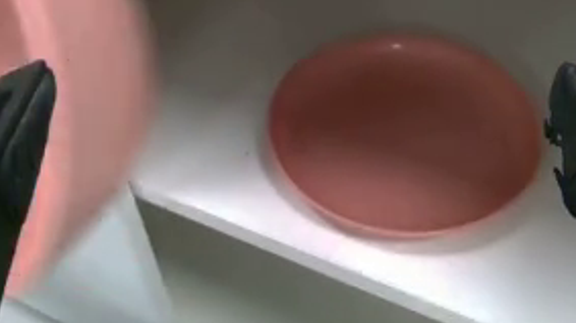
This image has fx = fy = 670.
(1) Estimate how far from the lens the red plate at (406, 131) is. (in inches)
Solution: The depth is 16.4 inches.
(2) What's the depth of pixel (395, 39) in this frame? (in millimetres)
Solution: About 447 millimetres from the camera.
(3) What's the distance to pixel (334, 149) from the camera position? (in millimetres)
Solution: Roughly 405 millimetres.
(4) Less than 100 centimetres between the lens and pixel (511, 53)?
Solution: Yes.
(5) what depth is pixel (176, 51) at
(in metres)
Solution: Depth: 0.484 metres.
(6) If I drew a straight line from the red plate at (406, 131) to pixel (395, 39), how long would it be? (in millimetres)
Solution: Looks like 71 millimetres.
